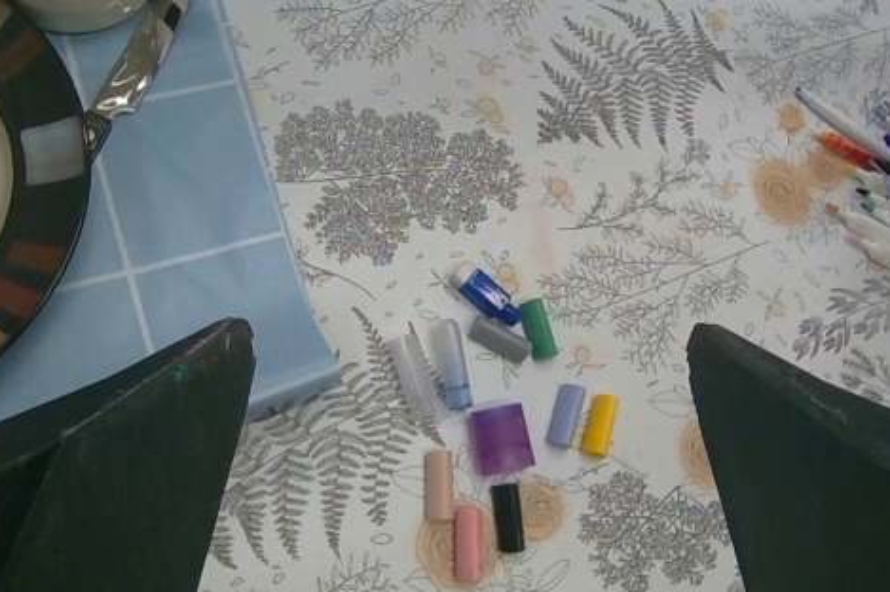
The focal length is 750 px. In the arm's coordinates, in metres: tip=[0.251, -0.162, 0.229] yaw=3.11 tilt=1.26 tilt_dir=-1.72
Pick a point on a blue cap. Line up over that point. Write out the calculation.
Blue cap: pixel (570, 403)
Going straight down, the gripper lands at: (320, 445)
Offset right in the image ≈ 0.119 m
Offset up in the image ≈ 0.024 m
Image right, in the arm's axes = (cos(yaw), sin(yaw)) = (cos(3.11), sin(3.11)) = (-1.000, 0.032)
Image up, in the arm's axes = (-sin(yaw), cos(yaw)) = (-0.032, -1.000)
Move = offset right × image right + offset up × image up = 0.119 × (-1.000, 0.032) + 0.024 × (-0.032, -1.000) = (-0.120, -0.020) m
Target = tip + move = (0.251, -0.162) + (-0.120, -0.020) = (0.131, -0.182) m
Length of the move = √((-0.120)² + (-0.020)²) = 0.122 m
Lined up to begin with (within 0.02 m)? 0.122 ≥ 0.02, so no
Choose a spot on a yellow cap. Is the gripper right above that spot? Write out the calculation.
Yellow cap: pixel (598, 431)
Going straight down, the gripper lands at: (320, 445)
Offset right in the image ≈ 0.134 m
Offset up in the image ≈ 0.011 m
Image right, in the arm's axes = (cos(yaw), sin(yaw)) = (cos(3.11), sin(3.11)) = (-1.000, 0.032)
Image up, in the arm's axes = (-sin(yaw), cos(yaw)) = (-0.032, -1.000)
Move = offset right × image right + offset up × image up = 0.134 × (-1.000, 0.032) + 0.011 × (-0.032, -1.000) = (-0.134, -0.007) m
Target = tip + move = (0.251, -0.162) + (-0.134, -0.007) = (0.117, -0.169) m
Length of the move = √((-0.134)² + (-0.007)²) = 0.134 m
Lined up (within 0.02 m)? 0.134 ≥ 0.02, so no
